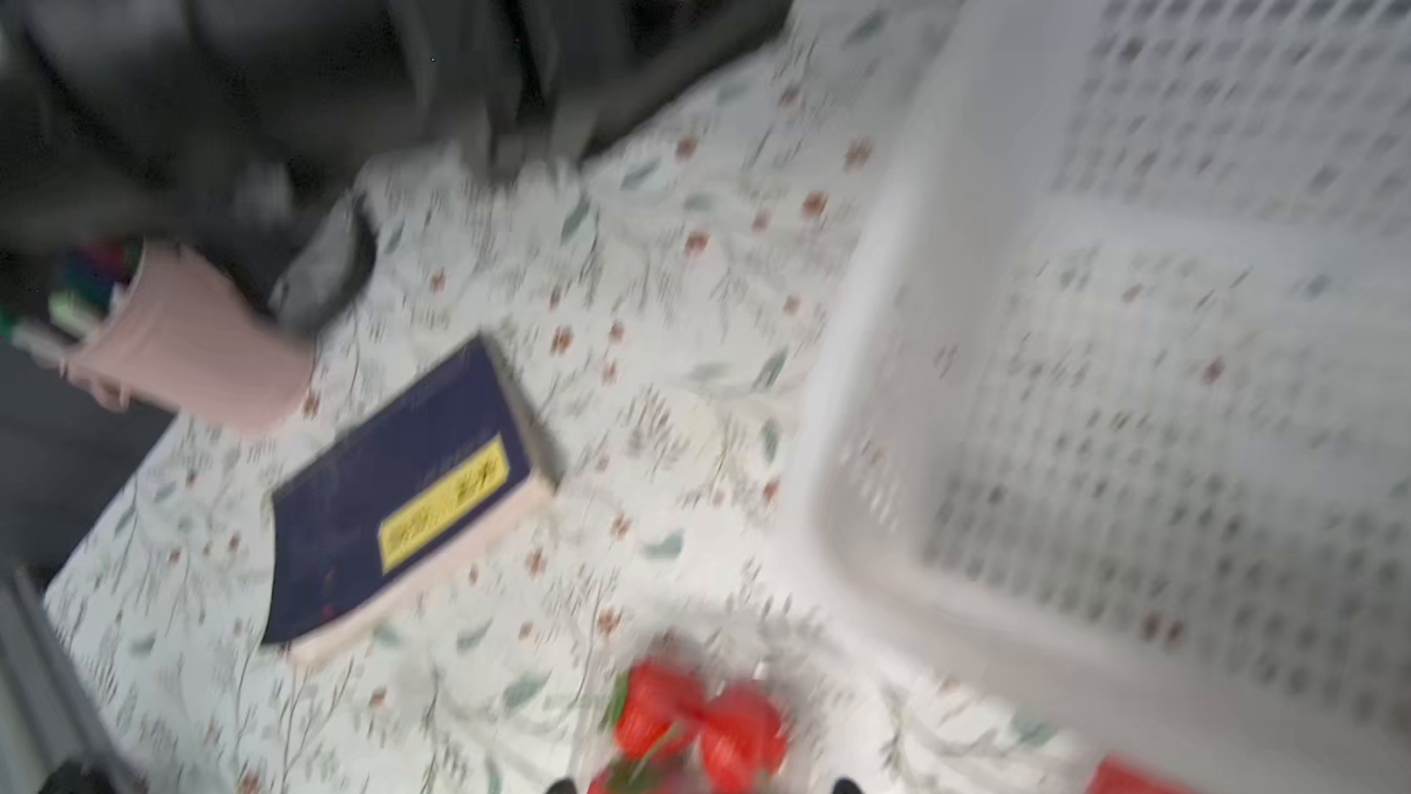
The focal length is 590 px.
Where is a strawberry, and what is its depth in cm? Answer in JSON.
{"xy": [745, 742], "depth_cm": 24.4}
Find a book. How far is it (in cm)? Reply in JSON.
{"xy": [431, 481], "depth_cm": 35.6}
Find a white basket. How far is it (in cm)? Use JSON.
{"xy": [1181, 481], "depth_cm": 25.4}
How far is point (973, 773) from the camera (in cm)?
24.6
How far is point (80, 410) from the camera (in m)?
0.454
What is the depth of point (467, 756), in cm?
31.4
